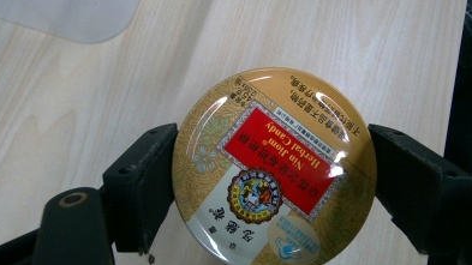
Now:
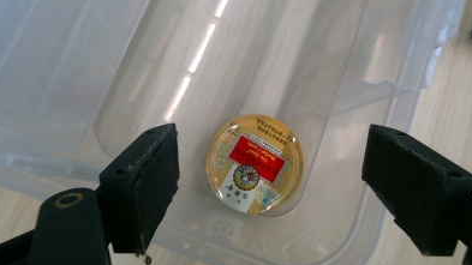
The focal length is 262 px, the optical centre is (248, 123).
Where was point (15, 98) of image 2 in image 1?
out of view
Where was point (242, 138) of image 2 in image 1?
moved
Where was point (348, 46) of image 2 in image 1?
out of view
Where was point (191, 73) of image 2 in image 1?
out of view
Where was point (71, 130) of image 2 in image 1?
out of view
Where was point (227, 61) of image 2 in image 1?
out of view
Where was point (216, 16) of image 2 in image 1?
out of view
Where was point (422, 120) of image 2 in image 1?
out of view
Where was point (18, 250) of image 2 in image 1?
on the gripper
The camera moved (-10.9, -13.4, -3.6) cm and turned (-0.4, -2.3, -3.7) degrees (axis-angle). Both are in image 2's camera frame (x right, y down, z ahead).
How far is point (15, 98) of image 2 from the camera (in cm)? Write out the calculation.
Same point in image 1: out of view, so can't triangulate
Estimated depth: about 20.8 cm
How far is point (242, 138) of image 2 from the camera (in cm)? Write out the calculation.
Same point in image 1: it moved, so can't triangulate
Estimated depth: about 18.6 cm
